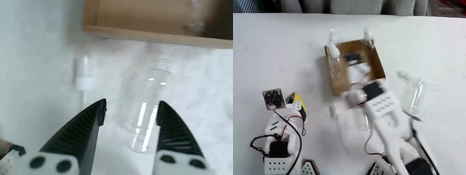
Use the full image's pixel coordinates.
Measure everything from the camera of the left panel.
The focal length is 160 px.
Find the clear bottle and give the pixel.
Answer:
(149,110)

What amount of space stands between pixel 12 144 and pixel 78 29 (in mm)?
187

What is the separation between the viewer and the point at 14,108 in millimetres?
228

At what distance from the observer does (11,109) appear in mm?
228

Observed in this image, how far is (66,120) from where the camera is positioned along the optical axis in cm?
22.8

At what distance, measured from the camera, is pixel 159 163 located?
7.4cm

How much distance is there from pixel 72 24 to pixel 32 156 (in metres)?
0.17

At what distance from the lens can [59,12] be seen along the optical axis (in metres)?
0.20

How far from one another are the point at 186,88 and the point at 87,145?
164 mm

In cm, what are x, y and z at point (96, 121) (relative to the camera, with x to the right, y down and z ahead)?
(-1.6, 2.3, 11.3)

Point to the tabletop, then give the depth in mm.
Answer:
(36, 54), 215 mm

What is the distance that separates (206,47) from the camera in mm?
199

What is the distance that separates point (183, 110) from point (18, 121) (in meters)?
0.23

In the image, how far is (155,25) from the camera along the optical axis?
199mm

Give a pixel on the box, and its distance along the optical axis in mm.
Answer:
(145, 18), 199 mm

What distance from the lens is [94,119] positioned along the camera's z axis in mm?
108

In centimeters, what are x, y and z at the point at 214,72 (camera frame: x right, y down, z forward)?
(11.8, -1.9, 20.7)
